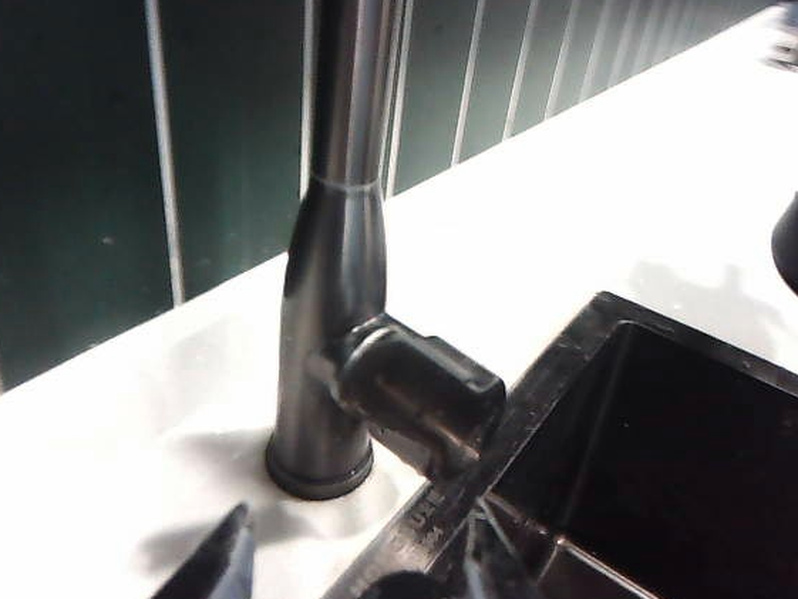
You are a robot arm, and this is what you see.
Can you tell how far the faucet is from the camera (meters)? Tell me briefly.

Roughly 0.226 m from the viewpoint.

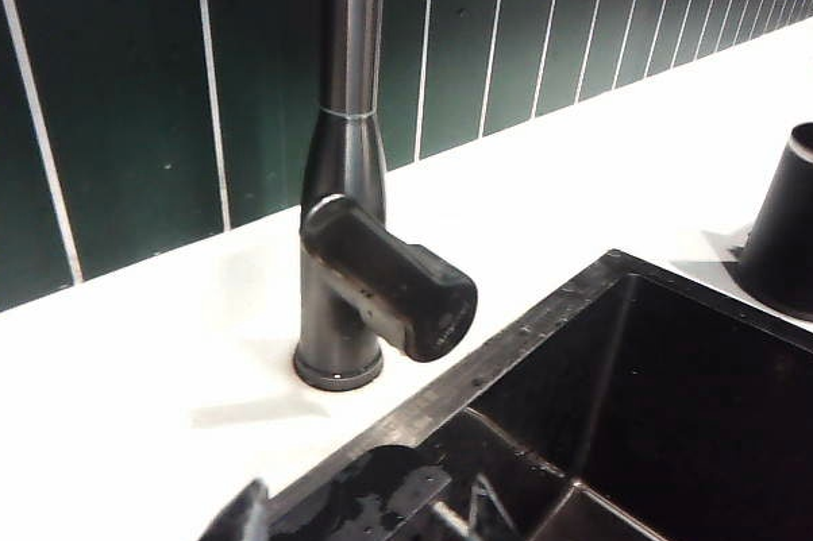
Can you tell how far the faucet is from the camera (meters)? Tell me briefly.

Roughly 0.222 m from the viewpoint.

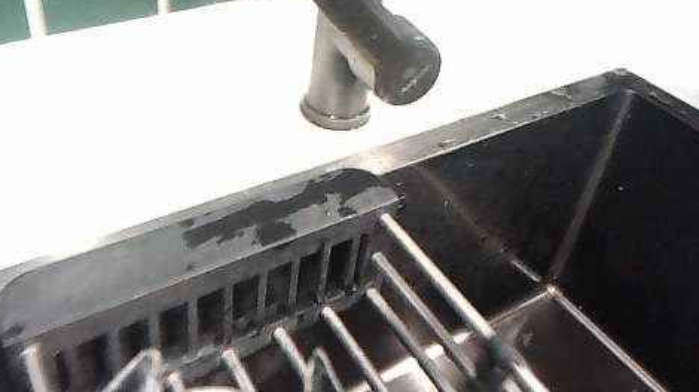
Can you tell how far the faucet @ 368,49 is from the camera (meters)? Tell me briefly.

Roughly 0.346 m from the viewpoint.

